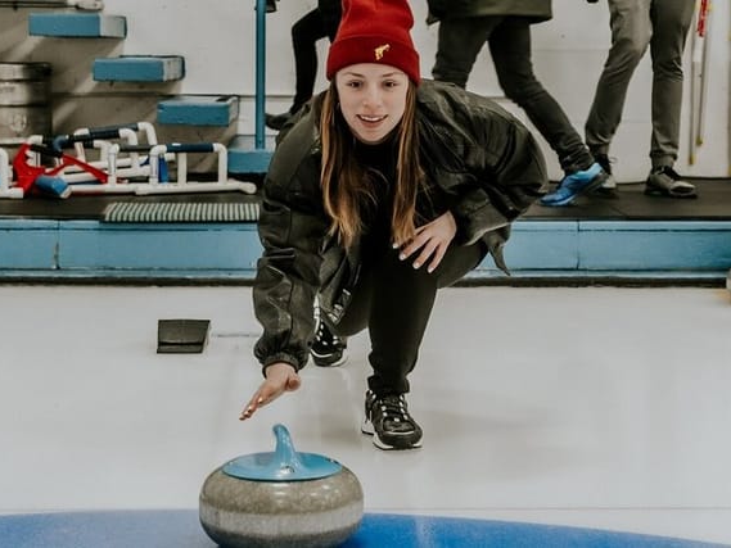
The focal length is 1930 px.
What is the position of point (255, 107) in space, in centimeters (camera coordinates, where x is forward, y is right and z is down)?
(898, -51, -78)

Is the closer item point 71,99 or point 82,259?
point 82,259

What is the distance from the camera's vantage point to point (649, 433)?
14.0ft

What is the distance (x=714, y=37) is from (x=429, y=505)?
5938mm

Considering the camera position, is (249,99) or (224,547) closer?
(224,547)

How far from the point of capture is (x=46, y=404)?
15.0 ft

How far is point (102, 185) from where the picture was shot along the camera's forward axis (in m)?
7.83

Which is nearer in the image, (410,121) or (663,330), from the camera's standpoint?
(410,121)

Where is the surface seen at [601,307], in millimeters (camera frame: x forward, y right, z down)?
(6390, 783, 111)

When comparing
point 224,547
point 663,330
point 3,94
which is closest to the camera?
point 224,547

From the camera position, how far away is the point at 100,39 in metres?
9.09

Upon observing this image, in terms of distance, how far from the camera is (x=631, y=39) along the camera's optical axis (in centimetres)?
767

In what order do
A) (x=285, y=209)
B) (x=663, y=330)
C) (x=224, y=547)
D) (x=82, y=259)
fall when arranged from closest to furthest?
(x=224, y=547) → (x=285, y=209) → (x=663, y=330) → (x=82, y=259)

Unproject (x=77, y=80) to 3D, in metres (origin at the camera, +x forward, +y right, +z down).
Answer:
(9.17, -1.37, -0.92)

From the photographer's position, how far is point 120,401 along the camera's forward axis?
4647mm

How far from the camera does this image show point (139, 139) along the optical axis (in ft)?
29.5

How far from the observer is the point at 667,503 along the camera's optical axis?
142 inches

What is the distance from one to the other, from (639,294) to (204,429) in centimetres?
274

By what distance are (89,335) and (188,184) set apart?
240 centimetres

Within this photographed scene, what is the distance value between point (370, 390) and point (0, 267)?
2930 mm

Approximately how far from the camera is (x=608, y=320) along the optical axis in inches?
240

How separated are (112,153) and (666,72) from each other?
2249 millimetres

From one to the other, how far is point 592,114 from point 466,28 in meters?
1.05
